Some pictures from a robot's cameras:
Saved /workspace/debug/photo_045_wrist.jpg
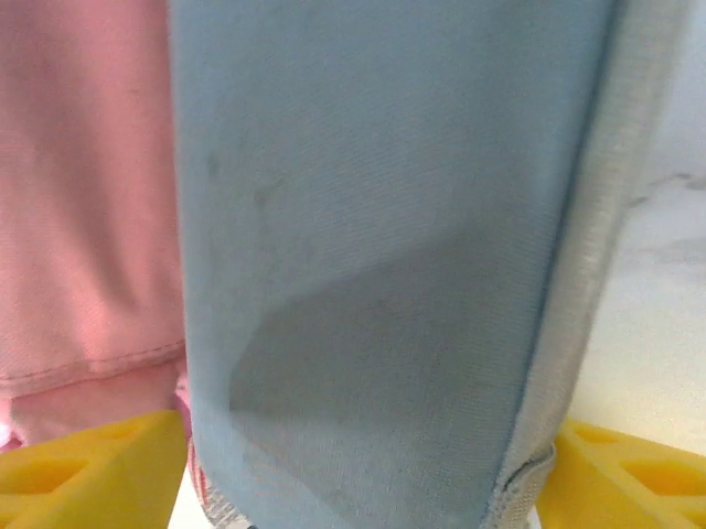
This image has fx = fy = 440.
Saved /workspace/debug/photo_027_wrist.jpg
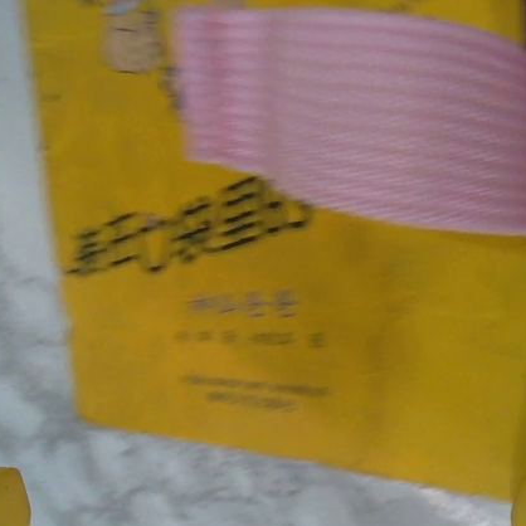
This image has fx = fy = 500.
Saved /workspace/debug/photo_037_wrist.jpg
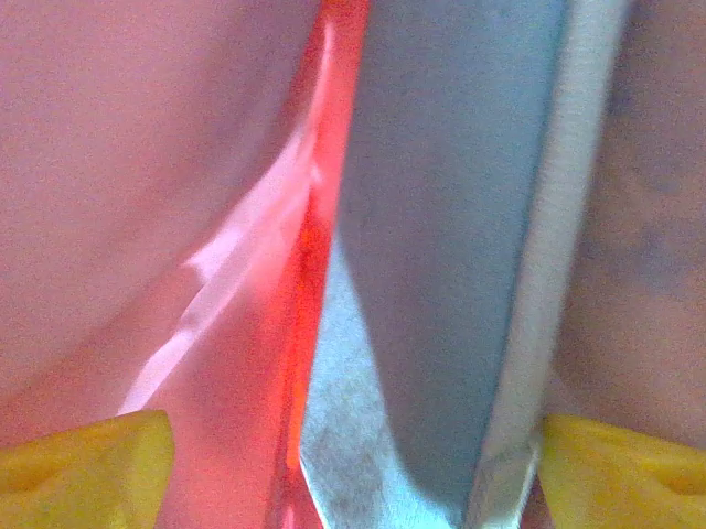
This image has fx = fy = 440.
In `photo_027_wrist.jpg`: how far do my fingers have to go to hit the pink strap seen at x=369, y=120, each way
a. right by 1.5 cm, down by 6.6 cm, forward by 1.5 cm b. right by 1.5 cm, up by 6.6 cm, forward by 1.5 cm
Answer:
b. right by 1.5 cm, up by 6.6 cm, forward by 1.5 cm
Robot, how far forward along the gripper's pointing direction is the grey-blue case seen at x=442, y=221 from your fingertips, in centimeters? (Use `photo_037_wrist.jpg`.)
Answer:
1.8 cm.
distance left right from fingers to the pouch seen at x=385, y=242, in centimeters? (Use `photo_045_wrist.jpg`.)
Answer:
Right by 0.4 cm.
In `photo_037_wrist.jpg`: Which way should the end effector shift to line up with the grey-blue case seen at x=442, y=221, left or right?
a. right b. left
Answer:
a. right
